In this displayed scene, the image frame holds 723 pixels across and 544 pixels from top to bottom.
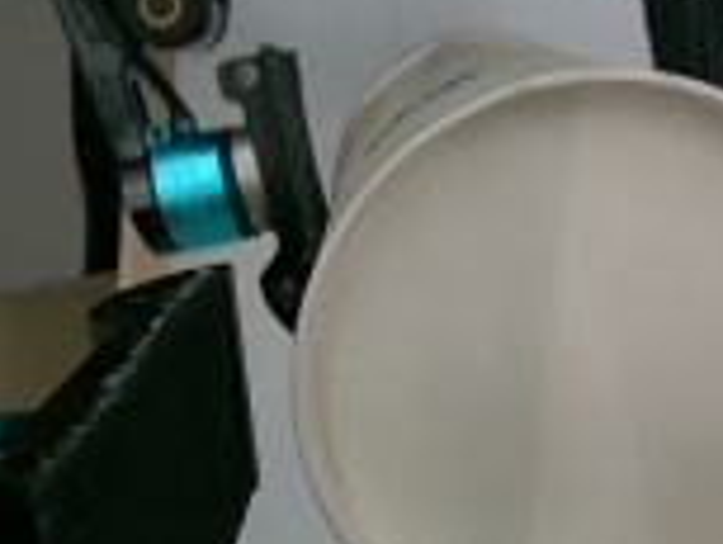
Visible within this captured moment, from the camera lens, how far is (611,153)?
0.09 m

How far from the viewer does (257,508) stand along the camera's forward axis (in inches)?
9.14

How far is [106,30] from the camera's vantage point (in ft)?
0.43

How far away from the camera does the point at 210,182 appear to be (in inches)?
5.22

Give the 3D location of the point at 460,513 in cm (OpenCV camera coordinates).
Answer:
(0.9, 2.3, 9.5)

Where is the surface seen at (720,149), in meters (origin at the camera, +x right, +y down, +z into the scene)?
(0.031, -0.011, 0.086)

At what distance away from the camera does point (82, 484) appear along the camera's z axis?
74 mm

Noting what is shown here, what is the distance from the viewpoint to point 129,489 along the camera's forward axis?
78mm

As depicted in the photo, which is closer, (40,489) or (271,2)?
(40,489)

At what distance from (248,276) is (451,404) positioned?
18.5cm

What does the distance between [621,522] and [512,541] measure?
0.41 inches

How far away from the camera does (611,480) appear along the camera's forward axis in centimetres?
9.2

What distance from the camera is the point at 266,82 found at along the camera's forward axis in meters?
0.13

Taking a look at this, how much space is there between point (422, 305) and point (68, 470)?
35 mm

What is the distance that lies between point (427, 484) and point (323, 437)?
0.035 ft

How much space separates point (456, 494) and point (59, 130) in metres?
1.20

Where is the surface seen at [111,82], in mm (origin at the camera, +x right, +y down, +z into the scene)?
(-30, -23, 135)

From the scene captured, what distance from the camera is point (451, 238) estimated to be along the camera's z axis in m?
0.09
